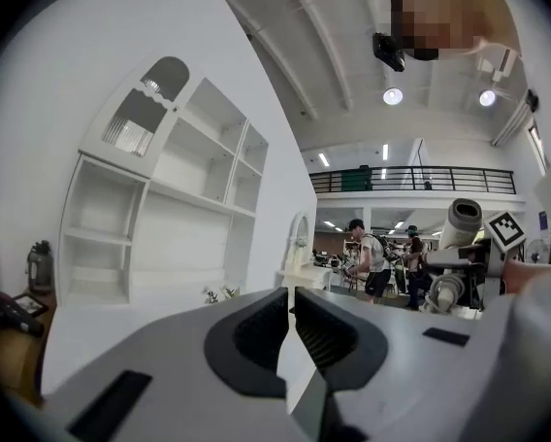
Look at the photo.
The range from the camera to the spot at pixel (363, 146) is 173.8 inches.
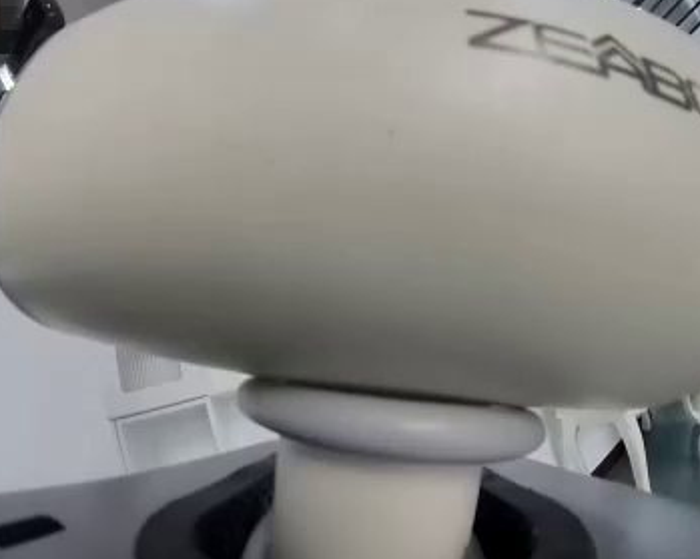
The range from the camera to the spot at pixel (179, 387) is 30.5 inches.
